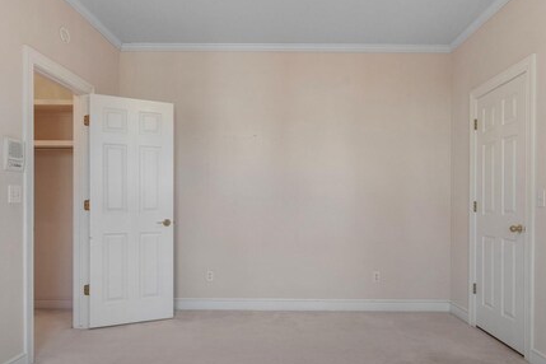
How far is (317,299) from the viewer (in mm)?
4122

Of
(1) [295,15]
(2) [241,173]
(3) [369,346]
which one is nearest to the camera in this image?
(3) [369,346]

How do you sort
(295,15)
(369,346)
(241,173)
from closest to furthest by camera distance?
(369,346) < (295,15) < (241,173)

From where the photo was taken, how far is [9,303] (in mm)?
2522

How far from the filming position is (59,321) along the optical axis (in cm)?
371

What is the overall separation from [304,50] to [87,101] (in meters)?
2.19

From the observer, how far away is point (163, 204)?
3863 millimetres

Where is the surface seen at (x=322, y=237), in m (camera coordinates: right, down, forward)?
(0.53, 0.59, 4.17)

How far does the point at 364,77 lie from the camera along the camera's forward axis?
422cm

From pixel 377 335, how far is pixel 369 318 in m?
0.51

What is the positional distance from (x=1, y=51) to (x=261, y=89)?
7.61 ft

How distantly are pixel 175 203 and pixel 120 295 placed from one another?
3.56ft

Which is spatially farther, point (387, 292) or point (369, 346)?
point (387, 292)

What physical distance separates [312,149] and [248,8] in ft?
4.91

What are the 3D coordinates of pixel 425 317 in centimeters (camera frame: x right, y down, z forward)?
(153, 136, 385)

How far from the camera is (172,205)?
3.91 metres

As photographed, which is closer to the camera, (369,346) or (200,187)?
(369,346)

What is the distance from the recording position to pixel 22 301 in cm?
263

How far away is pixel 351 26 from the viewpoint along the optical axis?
377 cm

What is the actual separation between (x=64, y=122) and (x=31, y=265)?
2029mm

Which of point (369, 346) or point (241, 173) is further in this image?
point (241, 173)

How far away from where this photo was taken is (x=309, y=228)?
418 centimetres

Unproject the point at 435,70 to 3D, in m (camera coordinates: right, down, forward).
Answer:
(1.73, -1.17, 4.21)
